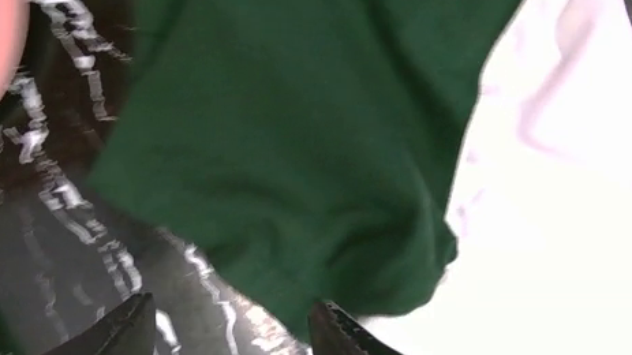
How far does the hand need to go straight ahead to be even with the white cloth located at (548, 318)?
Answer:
For the fingertips to be even with the white cloth, the arm must advance 8.1 cm.
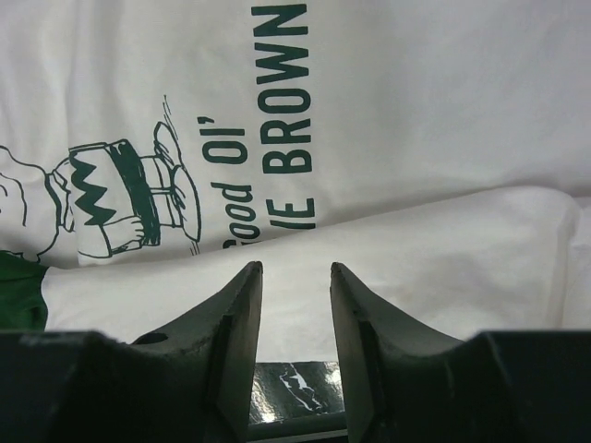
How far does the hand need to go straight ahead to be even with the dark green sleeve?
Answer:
For the fingertips to be even with the dark green sleeve, the arm must advance 4.7 cm.
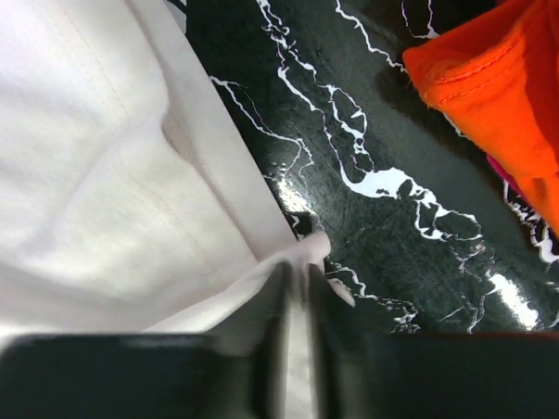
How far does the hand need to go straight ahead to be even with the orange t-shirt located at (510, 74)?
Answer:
For the fingertips to be even with the orange t-shirt, the arm must advance 4.1 cm.
